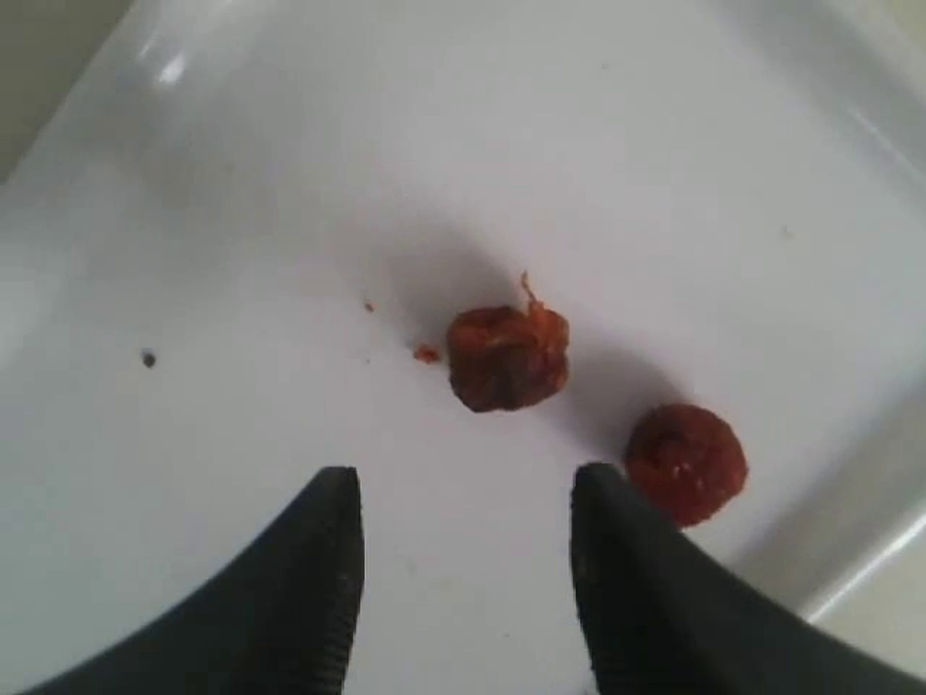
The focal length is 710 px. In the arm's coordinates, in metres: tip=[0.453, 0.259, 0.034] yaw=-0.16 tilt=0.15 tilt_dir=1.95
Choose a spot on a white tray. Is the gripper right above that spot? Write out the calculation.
White tray: pixel (699, 170)
Where the gripper would land: (480, 416)
Offset right in the image ≈ 0.045 m
Offset up in the image ≈ 0.058 m
Image right, in the arm's axes = (cos(yaw), sin(yaw)) = (cos(-0.16), sin(-0.16)) = (0.987, -0.159)
Image up, in the arm's axes = (-sin(yaw), cos(yaw)) = (0.159, 0.987)
Move = offset right × image right + offset up × image up = 0.045 × (0.987, -0.159) + 0.058 × (0.159, 0.987) = (0.054, 0.050) m
New position = tip + move = (0.453, 0.259) + (0.054, 0.050) = (0.507, 0.309) m
Length of the move = √(0.054² + 0.050²) = 0.074 m
Lined up (within 0.02 m)? 0.074 ≥ 0.02, so no
